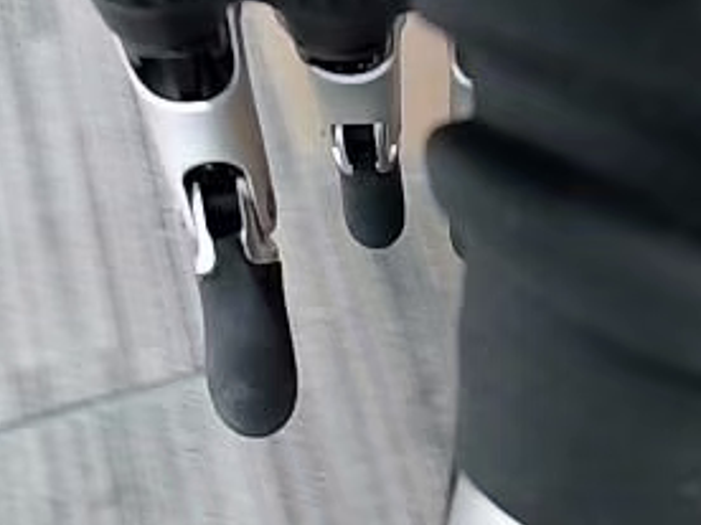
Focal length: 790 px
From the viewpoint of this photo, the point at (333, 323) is 64.6 cm away.
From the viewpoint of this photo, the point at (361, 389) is 61.9 cm away.
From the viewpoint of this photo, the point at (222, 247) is 14.6 cm away.
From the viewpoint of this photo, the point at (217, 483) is 60.4 cm away.
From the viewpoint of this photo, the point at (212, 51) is 12.3 cm away.
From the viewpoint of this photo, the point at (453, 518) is 7.2 cm away.
